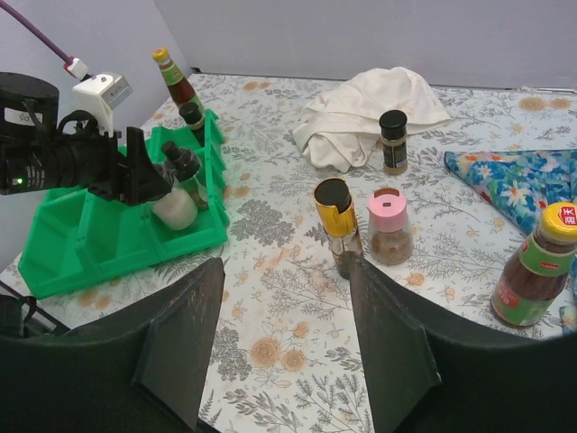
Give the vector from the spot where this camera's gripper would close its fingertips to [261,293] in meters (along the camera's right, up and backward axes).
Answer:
(-0.040, -0.090, -0.383)

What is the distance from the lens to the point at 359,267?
0.132 meters

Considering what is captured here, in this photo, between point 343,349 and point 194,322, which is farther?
point 343,349

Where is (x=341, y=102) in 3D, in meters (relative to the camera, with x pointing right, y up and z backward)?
(0.096, 0.216, -0.645)

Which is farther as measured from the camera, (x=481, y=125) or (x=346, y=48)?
(x=346, y=48)

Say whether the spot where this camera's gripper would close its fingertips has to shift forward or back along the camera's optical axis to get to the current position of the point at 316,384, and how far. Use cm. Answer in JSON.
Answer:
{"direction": "forward", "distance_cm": 28.6}

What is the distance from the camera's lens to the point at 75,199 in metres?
0.669

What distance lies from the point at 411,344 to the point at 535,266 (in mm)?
314

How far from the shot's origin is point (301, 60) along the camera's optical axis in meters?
0.847

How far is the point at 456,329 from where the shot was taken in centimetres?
7.4

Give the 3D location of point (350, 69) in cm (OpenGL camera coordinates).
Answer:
(14.0, 34.3, -80.3)

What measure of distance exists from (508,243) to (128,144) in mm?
513

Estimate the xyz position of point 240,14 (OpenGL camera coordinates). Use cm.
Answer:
(-11.4, 48.3, -82.6)

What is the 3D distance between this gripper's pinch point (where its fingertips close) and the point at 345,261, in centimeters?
32.7

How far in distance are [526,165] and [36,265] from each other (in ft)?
2.723

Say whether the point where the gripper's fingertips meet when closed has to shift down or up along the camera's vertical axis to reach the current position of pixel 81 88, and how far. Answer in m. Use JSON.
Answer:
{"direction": "up", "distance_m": 0.170}

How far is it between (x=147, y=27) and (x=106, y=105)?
2.133 feet

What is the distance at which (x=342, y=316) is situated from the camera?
1.569 ft

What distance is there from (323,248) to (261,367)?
19.4 centimetres

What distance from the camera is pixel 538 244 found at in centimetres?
30.4

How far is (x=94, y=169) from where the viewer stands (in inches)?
16.60

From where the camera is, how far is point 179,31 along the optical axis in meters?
0.954

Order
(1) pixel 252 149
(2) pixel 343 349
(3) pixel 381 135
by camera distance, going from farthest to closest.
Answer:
1. (1) pixel 252 149
2. (3) pixel 381 135
3. (2) pixel 343 349

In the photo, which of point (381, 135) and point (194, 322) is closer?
point (194, 322)

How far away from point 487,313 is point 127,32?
0.978 m

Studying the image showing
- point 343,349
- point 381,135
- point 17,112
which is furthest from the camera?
point 381,135

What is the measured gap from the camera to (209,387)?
18.43 inches
